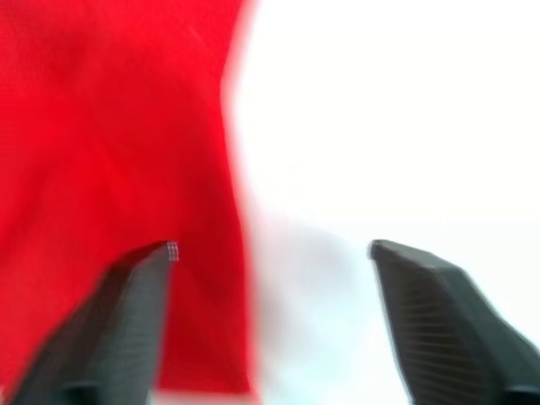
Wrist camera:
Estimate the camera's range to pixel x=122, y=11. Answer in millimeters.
101 millimeters.

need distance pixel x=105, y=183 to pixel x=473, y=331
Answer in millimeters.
91 millimeters.

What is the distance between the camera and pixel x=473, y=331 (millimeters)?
64 millimeters.

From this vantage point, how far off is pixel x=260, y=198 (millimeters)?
116 millimeters.

